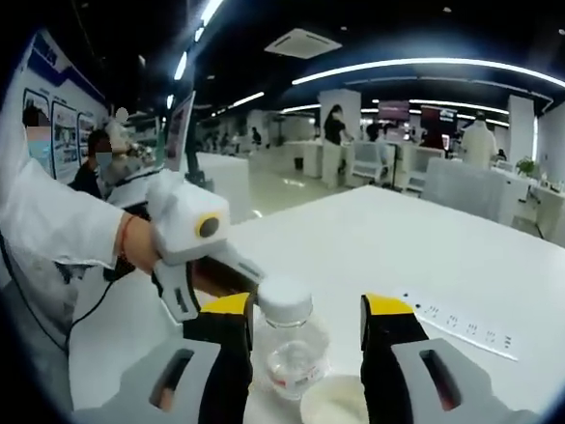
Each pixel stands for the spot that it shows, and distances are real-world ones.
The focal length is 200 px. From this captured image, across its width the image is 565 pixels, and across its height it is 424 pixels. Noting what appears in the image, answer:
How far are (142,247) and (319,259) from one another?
342 mm

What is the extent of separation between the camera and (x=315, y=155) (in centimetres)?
399.6

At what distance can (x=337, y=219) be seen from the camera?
1.993 feet

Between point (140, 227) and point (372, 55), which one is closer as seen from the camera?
point (140, 227)

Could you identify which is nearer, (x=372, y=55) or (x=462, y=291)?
(x=462, y=291)

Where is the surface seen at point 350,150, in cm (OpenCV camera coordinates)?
(111.1, -102.7, 315.0)

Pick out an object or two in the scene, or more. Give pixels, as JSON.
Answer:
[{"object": "small white round cup", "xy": [334, 409]}]

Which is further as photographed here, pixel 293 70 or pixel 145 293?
pixel 293 70

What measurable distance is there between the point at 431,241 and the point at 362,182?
2696 millimetres

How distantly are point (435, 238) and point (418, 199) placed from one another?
1.152ft

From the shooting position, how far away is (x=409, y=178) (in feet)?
6.504

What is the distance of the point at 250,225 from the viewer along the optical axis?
60.2cm

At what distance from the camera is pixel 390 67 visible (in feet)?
10.418

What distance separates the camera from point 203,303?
0.317 m

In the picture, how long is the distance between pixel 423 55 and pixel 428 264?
12.998ft

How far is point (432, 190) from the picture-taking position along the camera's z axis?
31.92 inches

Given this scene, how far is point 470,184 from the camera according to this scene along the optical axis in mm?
641

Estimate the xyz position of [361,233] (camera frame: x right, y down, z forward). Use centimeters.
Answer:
(21.2, 5.9, 52.0)
